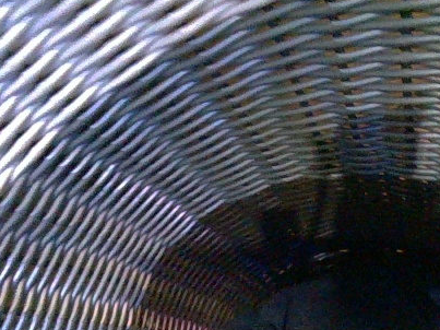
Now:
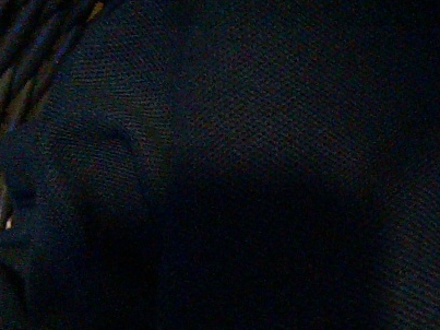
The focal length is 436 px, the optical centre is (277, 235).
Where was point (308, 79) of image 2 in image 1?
[319, 313]
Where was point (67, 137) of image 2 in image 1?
[261, 326]
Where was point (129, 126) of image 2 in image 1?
[278, 323]
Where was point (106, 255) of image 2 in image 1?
out of view
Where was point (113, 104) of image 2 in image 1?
[274, 318]
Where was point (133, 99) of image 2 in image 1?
[279, 317]
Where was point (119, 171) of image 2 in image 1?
out of view
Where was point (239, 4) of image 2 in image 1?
[304, 297]
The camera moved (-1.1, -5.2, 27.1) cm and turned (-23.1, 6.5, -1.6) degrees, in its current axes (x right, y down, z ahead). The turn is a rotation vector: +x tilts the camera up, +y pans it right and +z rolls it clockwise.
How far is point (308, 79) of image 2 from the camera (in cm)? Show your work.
Match in image 1: (319, 313)
Lens distortion: small
Without the rotation = (319, 313) rotated by (23.1, -6.5, 1.6) degrees = (269, 135)
Parallax in y = 135 − 79 = 56 px
Pixels from centre = 135 − 235 = -100 px
Depth = (focal length × move down − pixels from centre × move ahead) ÷ parallax = (436 × (-5.2) − (-100) × 27.1) ÷ 56 = (-2267.2 − (-2710)) ÷ 56 = 442.8 ÷ 56 = 7.9 cm
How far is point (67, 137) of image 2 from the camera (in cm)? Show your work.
Match in image 1: (261, 326)
Lens distortion: small
Without the rotation = (261, 326) rotated by (23.1, -6.5, 1.6) degrees = (210, 146)
Parallax in x = 210 − 67 = 143 px
Pixels from centre = 210 − 277 = -67 px
Depth = (focal length × move right − pixels from centre × move ahead) ÷ parallax = (436 × (-1.1) − (-67) × 27.1) ÷ 143 = (-479.6 − (-1815.7)) ÷ 143 = 1336.1 ÷ 143 = 9.3 cm
